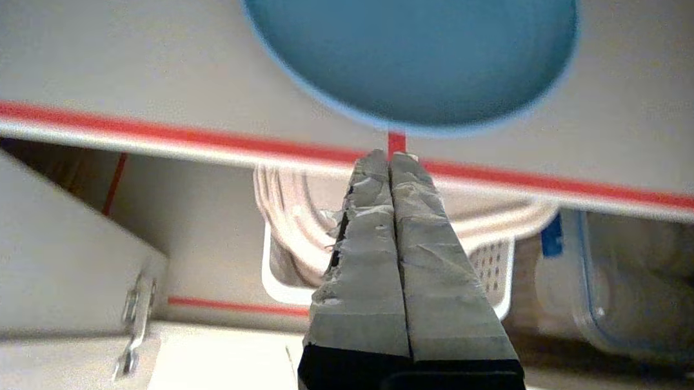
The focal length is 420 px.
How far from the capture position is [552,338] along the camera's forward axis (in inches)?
19.41

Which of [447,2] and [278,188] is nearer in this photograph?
[447,2]

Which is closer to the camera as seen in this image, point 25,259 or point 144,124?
point 144,124

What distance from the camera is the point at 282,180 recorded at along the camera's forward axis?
32.2 cm

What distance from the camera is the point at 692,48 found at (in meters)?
0.284

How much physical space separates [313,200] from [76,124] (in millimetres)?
159

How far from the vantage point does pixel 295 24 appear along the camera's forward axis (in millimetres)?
231

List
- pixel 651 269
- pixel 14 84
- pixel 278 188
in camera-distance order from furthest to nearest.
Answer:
pixel 651 269, pixel 278 188, pixel 14 84

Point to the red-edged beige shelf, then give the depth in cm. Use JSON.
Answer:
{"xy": [133, 64], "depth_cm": 21.8}

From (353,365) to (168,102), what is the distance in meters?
0.190

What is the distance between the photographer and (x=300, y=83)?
0.663ft

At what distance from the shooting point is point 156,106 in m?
0.214

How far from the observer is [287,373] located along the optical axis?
635mm

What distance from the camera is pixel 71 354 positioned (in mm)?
345

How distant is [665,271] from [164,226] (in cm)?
64.0

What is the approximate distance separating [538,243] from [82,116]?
0.473 m

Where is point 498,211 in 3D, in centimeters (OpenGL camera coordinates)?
(11.8, -1.3, -32.5)

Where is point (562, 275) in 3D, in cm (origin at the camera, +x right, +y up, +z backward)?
(24.1, -9.0, -46.1)
